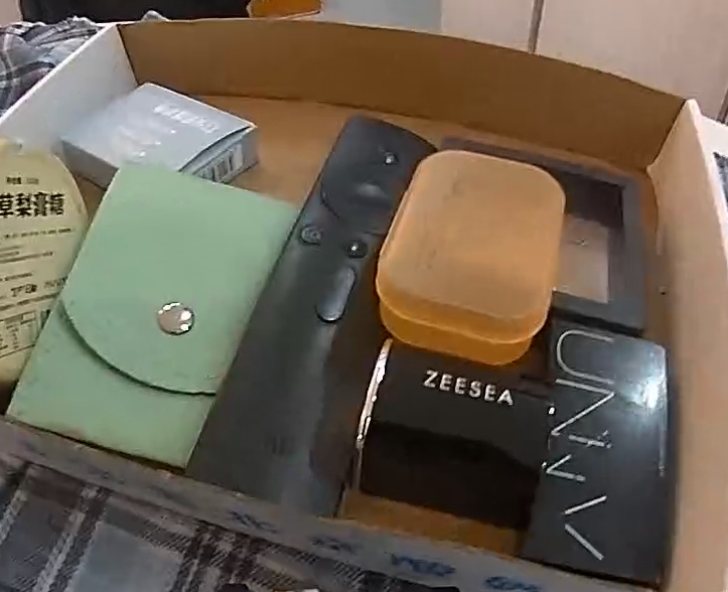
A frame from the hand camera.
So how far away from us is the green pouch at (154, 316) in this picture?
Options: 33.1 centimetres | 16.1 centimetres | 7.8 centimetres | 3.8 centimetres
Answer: 16.1 centimetres
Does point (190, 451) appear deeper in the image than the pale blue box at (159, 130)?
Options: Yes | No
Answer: No
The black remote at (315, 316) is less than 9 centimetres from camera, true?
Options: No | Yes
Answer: No
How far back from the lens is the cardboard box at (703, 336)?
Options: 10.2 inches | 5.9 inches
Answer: 5.9 inches
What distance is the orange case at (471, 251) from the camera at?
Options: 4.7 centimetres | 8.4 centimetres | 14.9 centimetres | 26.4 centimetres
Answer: 14.9 centimetres
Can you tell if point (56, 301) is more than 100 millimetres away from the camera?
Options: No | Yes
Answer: Yes
